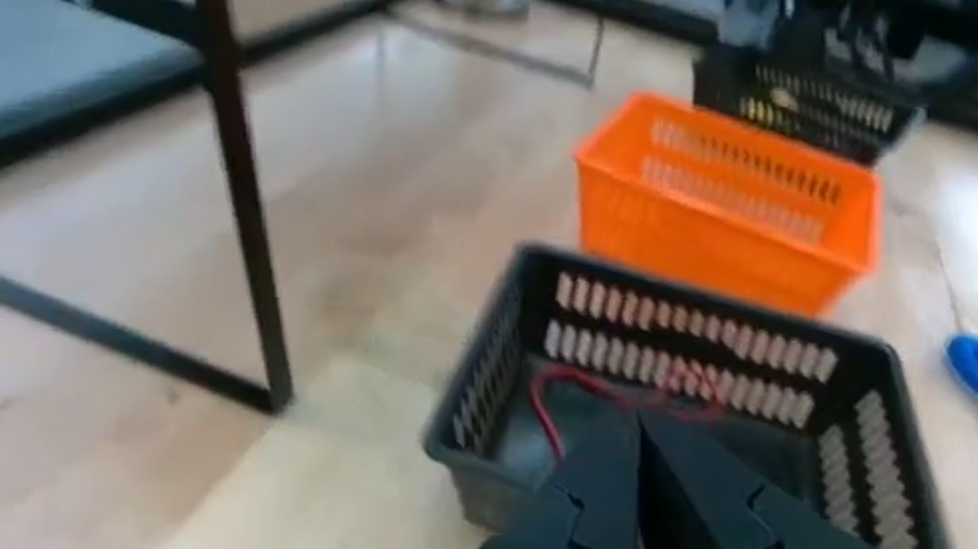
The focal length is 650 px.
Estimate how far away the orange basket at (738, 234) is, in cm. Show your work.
Actual span ≈ 14.9 cm
Edges: (578, 161), (876, 252)
Apparent span = √((876 − 578)² + (252 − 161)²) = 312 px
Depth = focal length × actual span ÷ apparent span = 650 × 14.9 ÷ 312 = 31.0 cm
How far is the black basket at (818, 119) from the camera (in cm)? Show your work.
Actual span ≈ 16.0 cm
Edges: (697, 63), (900, 137)
Apparent span = √((900 − 697)² + (137 − 63)²) = 216 px
Depth = focal length × actual span ÷ apparent span = 650 × 16.0 ÷ 216 = 48.1 cm
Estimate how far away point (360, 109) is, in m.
0.44
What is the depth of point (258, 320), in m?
0.21
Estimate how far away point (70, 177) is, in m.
0.33
